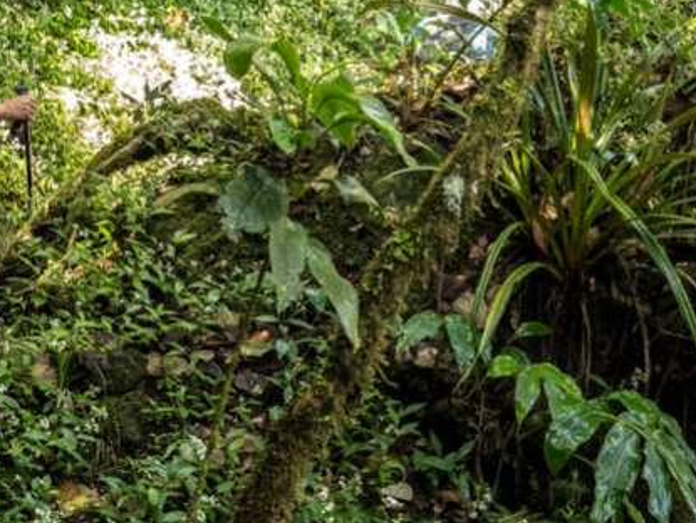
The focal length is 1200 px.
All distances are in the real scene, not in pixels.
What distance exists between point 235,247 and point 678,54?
187cm

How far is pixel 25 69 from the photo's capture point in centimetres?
648

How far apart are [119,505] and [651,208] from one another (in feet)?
6.48

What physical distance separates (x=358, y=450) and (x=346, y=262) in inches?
35.1

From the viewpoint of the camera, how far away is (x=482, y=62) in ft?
16.5

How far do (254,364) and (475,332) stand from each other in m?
0.97

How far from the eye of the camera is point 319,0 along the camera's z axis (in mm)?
8995

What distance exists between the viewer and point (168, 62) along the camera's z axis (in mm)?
7347

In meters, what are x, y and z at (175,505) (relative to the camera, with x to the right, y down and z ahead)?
(-0.52, 0.73, 3.71)

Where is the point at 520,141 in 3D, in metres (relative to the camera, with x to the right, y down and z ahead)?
(0.61, -0.42, 4.20)

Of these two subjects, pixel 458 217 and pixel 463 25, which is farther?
pixel 463 25

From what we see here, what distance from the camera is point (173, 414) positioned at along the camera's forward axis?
419cm

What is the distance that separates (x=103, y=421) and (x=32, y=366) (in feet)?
1.11

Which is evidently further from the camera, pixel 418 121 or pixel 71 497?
pixel 418 121

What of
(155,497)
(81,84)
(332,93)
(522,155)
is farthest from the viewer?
(81,84)

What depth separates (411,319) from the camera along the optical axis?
378cm

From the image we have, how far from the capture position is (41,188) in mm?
5748

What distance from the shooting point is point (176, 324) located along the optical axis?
4.46 meters

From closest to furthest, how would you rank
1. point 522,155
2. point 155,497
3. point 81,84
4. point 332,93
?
point 332,93 < point 155,497 < point 522,155 < point 81,84

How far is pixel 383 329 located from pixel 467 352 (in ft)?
3.14

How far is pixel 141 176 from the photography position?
17.0 feet

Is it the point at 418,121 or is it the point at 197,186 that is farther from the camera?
the point at 418,121

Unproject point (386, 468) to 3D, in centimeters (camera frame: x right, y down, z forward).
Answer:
(13, 67, 397)
